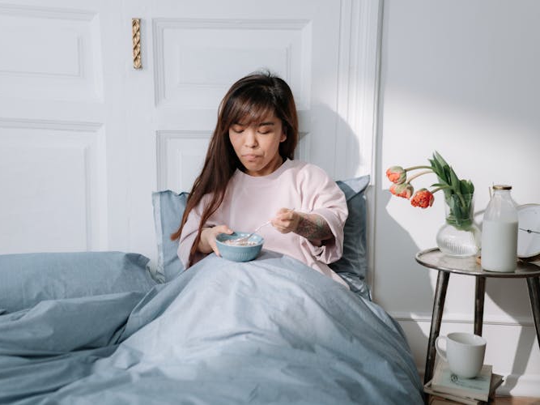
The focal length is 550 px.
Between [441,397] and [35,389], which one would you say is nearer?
[35,389]

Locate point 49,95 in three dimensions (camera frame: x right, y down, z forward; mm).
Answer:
(-814, -397, 2006)

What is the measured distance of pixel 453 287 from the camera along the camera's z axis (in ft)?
6.71

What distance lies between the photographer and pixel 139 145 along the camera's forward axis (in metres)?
2.02

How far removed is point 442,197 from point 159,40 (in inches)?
46.6

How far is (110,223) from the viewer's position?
80.9 inches

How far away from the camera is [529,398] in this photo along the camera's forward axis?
6.69 ft

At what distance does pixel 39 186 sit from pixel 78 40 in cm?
56

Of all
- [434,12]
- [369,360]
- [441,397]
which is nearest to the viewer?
[369,360]

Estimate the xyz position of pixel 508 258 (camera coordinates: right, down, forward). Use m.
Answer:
(0.71, 0.17, 1.64)

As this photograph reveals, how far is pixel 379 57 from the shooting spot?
1.93 m

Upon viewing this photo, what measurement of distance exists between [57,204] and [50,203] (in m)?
0.02

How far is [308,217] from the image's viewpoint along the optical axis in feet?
5.40

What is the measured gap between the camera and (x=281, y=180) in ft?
6.05

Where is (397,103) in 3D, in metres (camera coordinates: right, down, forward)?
(0.45, -0.35, 1.96)

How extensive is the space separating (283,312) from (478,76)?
1184mm

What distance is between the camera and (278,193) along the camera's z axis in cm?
183

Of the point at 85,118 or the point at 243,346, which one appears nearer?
the point at 243,346

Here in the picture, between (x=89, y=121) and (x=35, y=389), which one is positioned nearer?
(x=35, y=389)

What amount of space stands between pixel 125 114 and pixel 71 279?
0.65 meters

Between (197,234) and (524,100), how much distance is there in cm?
124

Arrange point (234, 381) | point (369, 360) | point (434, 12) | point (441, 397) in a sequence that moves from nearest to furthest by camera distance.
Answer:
point (234, 381), point (369, 360), point (441, 397), point (434, 12)

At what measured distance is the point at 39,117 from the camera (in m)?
2.01
